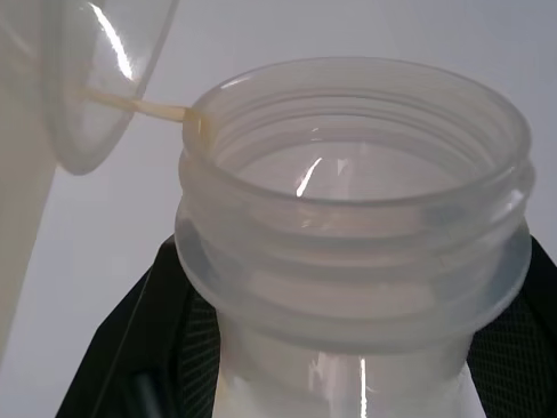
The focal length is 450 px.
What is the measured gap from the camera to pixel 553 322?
66mm

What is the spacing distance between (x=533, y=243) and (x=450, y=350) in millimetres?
23

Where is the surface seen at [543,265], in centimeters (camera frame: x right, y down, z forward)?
(4.3, 0.9, 7.2)

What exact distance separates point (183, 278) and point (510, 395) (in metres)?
0.055

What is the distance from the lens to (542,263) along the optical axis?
0.236ft

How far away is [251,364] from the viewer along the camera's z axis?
3.10 inches

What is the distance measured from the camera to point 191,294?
0.226ft

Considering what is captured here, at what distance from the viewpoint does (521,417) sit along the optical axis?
0.226ft

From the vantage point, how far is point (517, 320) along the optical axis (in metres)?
0.070

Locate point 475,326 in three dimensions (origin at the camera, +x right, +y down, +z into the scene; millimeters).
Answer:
(31, 18, 70)

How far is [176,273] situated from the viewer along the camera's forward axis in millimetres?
71

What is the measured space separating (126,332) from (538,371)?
0.060m

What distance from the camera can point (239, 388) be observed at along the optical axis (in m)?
0.086

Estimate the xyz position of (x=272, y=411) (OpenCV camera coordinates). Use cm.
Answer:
(-0.1, 3.9, 8.9)

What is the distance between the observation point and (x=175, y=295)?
0.223 feet
